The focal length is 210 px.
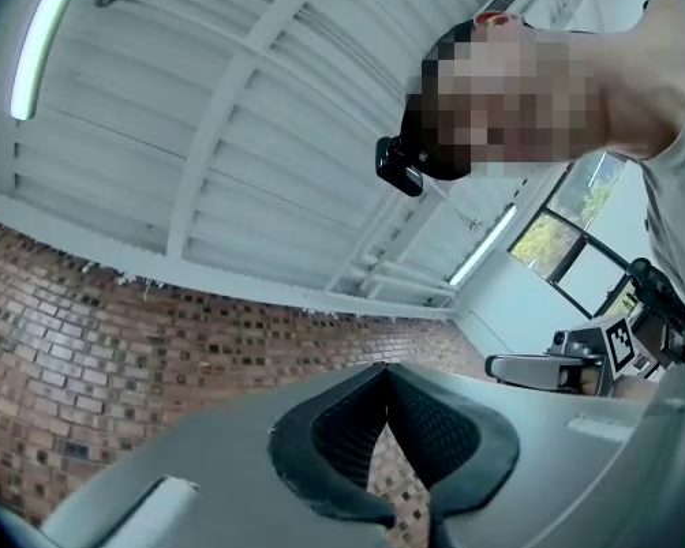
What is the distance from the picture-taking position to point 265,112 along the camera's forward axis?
1020mm

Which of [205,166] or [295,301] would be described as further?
[295,301]

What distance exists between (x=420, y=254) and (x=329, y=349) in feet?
4.778

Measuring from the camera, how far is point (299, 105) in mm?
1045

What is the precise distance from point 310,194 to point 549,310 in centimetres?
319.5

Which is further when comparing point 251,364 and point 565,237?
point 565,237

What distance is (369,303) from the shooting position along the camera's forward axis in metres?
1.929

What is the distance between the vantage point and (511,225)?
2.412 meters

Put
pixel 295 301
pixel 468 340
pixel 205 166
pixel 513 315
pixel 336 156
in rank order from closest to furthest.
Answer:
pixel 205 166, pixel 336 156, pixel 295 301, pixel 513 315, pixel 468 340

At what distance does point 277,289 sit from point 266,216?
21.79 inches

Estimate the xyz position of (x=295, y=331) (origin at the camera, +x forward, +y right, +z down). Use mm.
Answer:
(1350, -312, 380)

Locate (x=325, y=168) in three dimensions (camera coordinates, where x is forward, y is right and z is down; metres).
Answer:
(1.370, -0.140, -0.752)

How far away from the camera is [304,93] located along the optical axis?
100.1cm

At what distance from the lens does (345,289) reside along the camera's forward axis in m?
2.016

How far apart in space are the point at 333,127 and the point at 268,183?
585mm

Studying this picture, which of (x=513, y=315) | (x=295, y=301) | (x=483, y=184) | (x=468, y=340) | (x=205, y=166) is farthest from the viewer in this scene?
(x=468, y=340)

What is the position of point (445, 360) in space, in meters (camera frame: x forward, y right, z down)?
(1.924, 1.047, 0.939)

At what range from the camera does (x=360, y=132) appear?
124.9 cm

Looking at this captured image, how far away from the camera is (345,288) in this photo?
2.007 meters

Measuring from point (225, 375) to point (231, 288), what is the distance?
0.601 meters

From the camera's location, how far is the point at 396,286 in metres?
2.227

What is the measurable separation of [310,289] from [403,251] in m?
0.947

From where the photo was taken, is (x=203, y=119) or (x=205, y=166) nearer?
(x=203, y=119)
